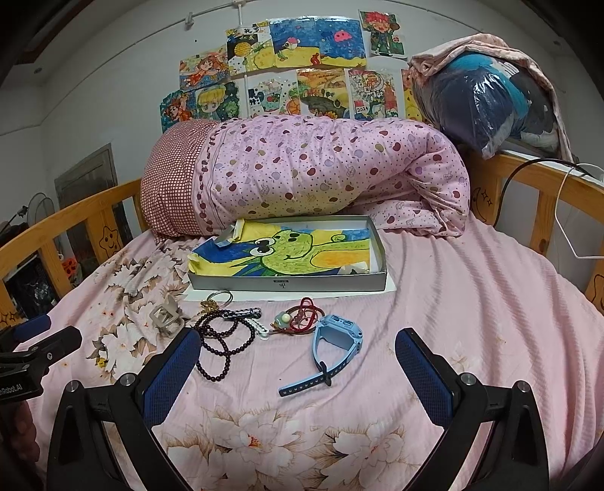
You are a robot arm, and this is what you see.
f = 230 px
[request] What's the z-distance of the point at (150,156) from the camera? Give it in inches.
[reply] around 24.0 inches
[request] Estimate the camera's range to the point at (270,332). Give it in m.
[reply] around 0.297 metres
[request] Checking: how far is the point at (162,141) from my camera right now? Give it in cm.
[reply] around 61.2 centimetres
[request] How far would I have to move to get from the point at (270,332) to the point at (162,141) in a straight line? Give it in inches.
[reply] around 28.8 inches
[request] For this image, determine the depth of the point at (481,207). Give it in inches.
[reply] around 18.5 inches
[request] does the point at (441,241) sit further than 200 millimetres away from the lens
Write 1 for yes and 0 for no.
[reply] 1
